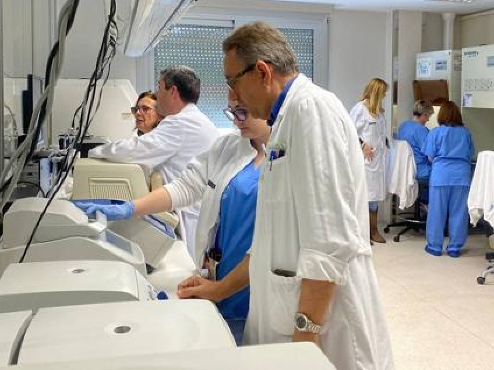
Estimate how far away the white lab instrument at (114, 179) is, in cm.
231.6
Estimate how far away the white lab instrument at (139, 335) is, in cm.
80.2
